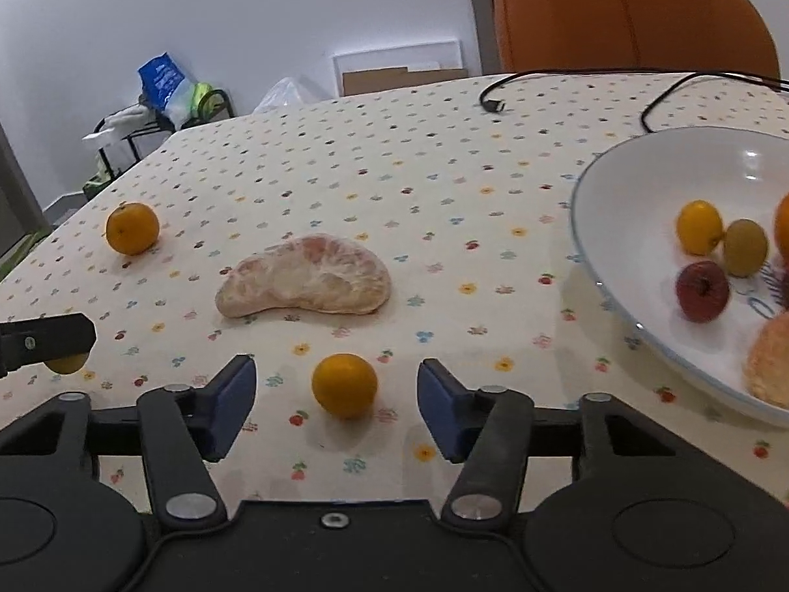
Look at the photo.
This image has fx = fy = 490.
1. camera to the white bowl distance pls
(in inches)
Roughly 8.2in
2. i wonder if the orange at pixel (344, 383) is wider than 1.4in
Answer yes or no.
No
3. Camera-to-kiwi at pixel (746, 247) range (inches)?
Roughly 6.2in
4. How far away does the orange at pixel (344, 383) sit from the point where this was shot (inches)?
Roughly 6.7in
5. The kiwi at pixel (746, 247) from the white bowl at pixel (631, 194), distance (inches)?
Roughly 2.6in
